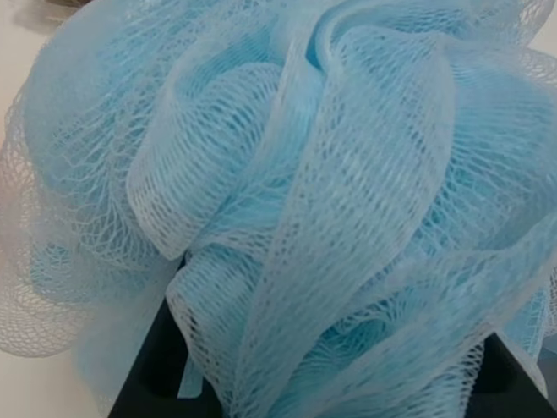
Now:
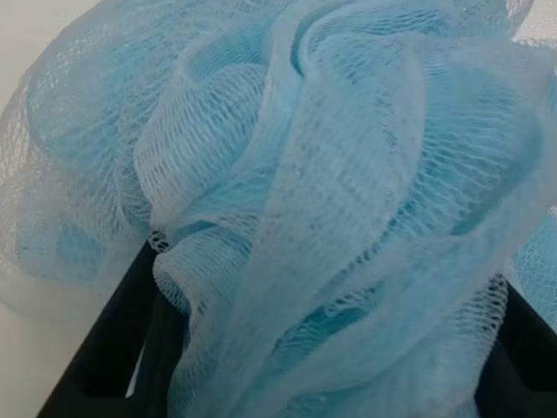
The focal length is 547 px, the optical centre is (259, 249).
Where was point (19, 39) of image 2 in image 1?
hidden
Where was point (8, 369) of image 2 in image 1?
out of view
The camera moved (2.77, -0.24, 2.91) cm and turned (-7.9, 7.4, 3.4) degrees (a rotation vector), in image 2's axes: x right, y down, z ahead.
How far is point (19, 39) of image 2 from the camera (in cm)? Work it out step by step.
Match in image 1: hidden, so can't triangulate
Depth ≈ 22.0 cm
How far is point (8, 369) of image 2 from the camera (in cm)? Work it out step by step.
Match in image 1: out of view, so can't triangulate
Depth ≈ 22.5 cm
